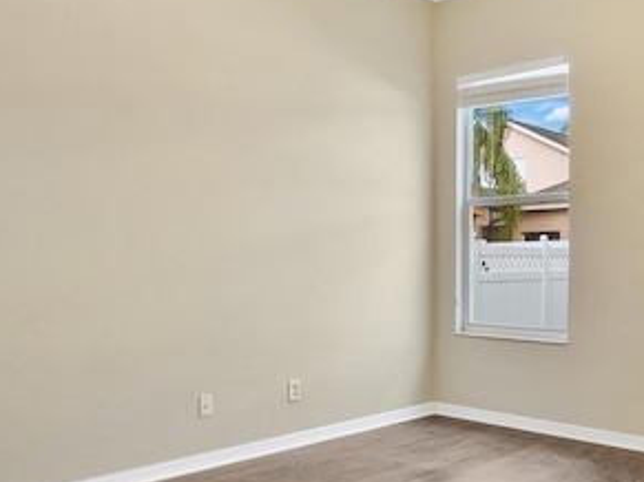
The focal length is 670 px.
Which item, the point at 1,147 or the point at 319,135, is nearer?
the point at 1,147

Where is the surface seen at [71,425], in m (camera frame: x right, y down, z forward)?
(-1.08, 0.83, 3.24)

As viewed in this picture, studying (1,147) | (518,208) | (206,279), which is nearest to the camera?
(1,147)

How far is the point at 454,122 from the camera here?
4623mm

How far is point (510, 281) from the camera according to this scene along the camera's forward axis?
4364 millimetres

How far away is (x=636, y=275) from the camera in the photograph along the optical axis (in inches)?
140

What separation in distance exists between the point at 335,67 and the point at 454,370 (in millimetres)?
2150

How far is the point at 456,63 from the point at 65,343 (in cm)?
299

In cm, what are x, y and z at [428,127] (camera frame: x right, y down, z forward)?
(77, -80, 469)

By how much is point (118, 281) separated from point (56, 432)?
70cm

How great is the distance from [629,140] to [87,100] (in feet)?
9.20

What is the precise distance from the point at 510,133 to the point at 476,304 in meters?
1.20

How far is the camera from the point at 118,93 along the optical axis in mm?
3392

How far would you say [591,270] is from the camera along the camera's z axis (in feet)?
12.3

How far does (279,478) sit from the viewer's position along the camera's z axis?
3.37 m

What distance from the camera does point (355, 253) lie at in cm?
424

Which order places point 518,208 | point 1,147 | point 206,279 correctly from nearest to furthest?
point 1,147, point 206,279, point 518,208

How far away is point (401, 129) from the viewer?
4.52m

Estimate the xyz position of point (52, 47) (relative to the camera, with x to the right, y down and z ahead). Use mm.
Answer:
(-1130, -836, 3224)

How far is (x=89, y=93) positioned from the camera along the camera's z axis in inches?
130

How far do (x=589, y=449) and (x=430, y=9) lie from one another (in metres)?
3.16

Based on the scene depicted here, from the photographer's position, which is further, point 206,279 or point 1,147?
point 206,279

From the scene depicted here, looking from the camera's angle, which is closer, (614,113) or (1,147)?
(1,147)
